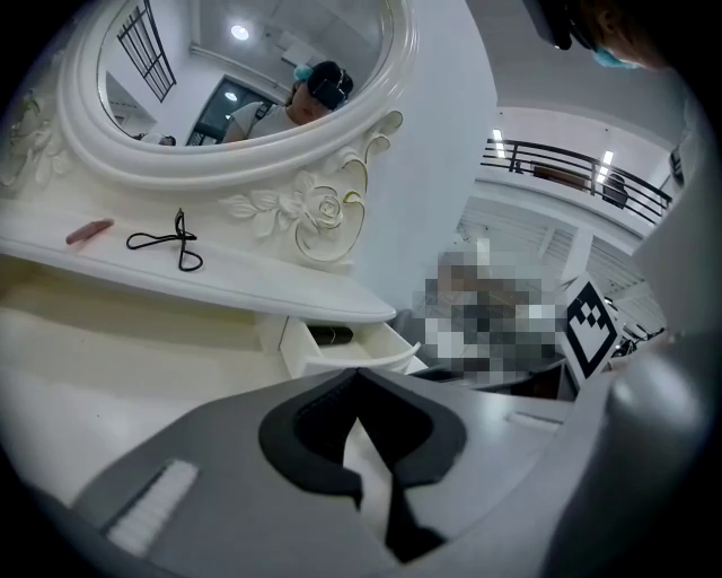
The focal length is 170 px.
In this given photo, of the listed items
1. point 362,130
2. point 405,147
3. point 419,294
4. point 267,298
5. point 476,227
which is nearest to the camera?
point 267,298

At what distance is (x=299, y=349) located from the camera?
0.159m

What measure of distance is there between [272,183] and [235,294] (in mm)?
160

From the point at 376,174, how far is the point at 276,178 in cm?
20.9

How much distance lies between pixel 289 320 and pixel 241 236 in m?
0.135

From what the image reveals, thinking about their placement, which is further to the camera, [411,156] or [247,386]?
[411,156]

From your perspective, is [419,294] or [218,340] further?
[419,294]

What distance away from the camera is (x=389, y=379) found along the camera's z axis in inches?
3.36

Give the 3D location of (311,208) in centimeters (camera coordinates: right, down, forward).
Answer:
(-6.6, -11.1, 22.1)

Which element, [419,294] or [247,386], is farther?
[419,294]

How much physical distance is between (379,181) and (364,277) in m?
0.223

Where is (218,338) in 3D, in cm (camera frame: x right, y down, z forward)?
(-16.7, 6.0, 16.3)

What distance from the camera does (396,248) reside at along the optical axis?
0.451 metres

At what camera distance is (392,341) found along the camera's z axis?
9.45 inches

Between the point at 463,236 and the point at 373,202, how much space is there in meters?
4.650

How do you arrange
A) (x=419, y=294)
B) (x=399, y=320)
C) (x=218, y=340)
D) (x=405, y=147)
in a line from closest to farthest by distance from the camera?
(x=218, y=340) < (x=405, y=147) < (x=399, y=320) < (x=419, y=294)

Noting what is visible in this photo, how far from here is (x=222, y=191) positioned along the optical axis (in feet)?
0.508

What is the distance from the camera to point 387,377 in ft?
0.290

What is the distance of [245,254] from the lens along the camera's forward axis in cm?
20.1

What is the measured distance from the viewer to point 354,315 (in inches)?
7.51

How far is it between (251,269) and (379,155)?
12.63 inches

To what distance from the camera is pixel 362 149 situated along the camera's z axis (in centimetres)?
23.3

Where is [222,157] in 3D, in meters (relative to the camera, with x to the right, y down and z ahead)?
(-0.151, -0.144, 0.130)
